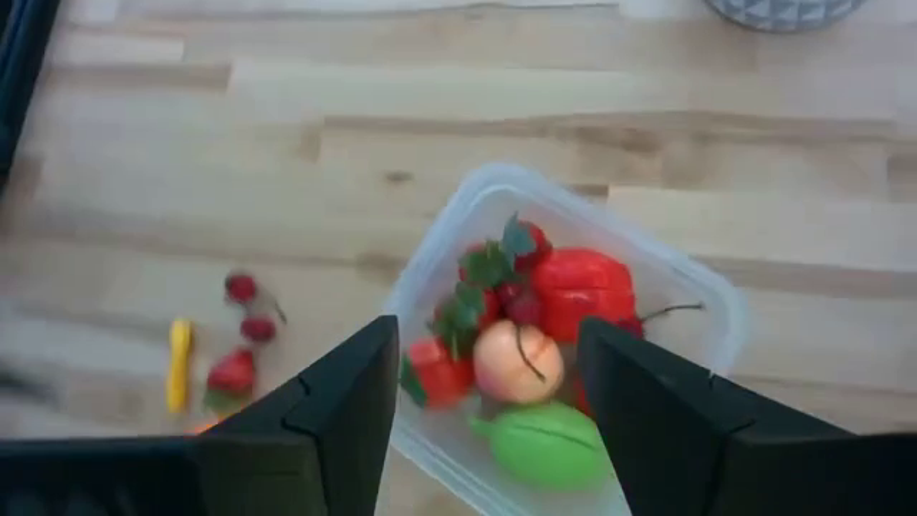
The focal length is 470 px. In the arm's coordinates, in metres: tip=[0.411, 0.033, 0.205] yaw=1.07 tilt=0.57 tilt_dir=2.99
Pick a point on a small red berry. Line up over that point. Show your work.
Small red berry: at (255, 328)
Where the gripper would land: (537, 338)
Gap right in the image ≈ -0.201 m
Gap up in the image ≈ 0.005 m
Image right, in the arm's axes = (cos(yaw), sin(yaw)) = (cos(1.07), sin(1.07)) = (0.480, 0.877)
Image up, in the arm's axes = (-sin(yaw), cos(yaw)) = (-0.877, 0.480)
Move = gap right × image right + gap up × image up = -0.201 × (0.480, 0.877) + 0.005 × (-0.877, 0.480) = (-0.101, -0.174) m
New position = tip + move = (0.411, 0.033) + (-0.101, -0.174) = (0.310, -0.141) m
Distance to move = √((-0.101)² + (-0.174)²) = 0.201 m
Lined up before the move (within 0.02 m)? 0.201 ≥ 0.02, so no
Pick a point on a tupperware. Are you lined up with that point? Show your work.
Tupperware: at (502, 191)
Where the gripper would land: (537, 338)
Gap right in the image ≈ -0.025 m
Gap up in the image ≈ 0.105 m
Image right, in the arm's axes = (cos(yaw), sin(yaw)) = (cos(1.07), sin(1.07)) = (0.480, 0.877)
Image up, in the arm's axes = (-sin(yaw), cos(yaw)) = (-0.877, 0.480)
Move = gap right × image right + gap up × image up = -0.025 × (0.480, 0.877) + 0.105 × (-0.877, 0.480) = (-0.104, 0.028) m
New position = tip + move = (0.411, 0.033) + (-0.104, 0.028) = (0.307, 0.061) m
Distance to move = √((-0.104)² + 0.028²) = 0.108 m
Lined up (within 0.02 m)? 0.108 ≥ 0.02, so no
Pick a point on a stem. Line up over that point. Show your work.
Stem: at (698, 306)
Where the gripper would land: (537, 338)
Gap right in the image ≈ 0.101 m
Gap up in the image ≈ 0.021 m
Image right, in the arm's axes = (cos(yaw), sin(yaw)) = (cos(1.07), sin(1.07)) = (0.480, 0.877)
Image up, in the arm's axes = (-sin(yaw), cos(yaw)) = (-0.877, 0.480)
Move = gap right × image right + gap up × image up = 0.101 × (0.480, 0.877) + 0.021 × (-0.877, 0.480) = (0.030, 0.099) m
New position = tip + move = (0.411, 0.033) + (0.030, 0.099) = (0.441, 0.132) m
Distance to move = √(0.030² + 0.099²) = 0.103 m
Lined up before the move (within 0.02 m)? 0.103 ≥ 0.02, so no
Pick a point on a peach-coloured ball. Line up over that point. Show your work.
Peach-coloured ball: at (507, 380)
Where the gripper would land: (537, 338)
Gap right in the image ≈ -0.017 m
Gap up in the image ≈ -0.024 m
Image right, in the arm's axes = (cos(yaw), sin(yaw)) = (cos(1.07), sin(1.07)) = (0.480, 0.877)
Image up, in the arm's axes = (-sin(yaw), cos(yaw)) = (-0.877, 0.480)
Move = gap right × image right + gap up × image up = -0.017 × (0.480, 0.877) + (-0.024) × (-0.877, 0.480) = (0.013, -0.026) m
New position = tip + move = (0.411, 0.033) + (0.013, -0.026) = (0.424, 0.007) m
Distance to move = √(0.013² + (-0.026)²) = 0.029 m
Lined up before the move (within 0.02 m)? 0.029 ≥ 0.02, so no
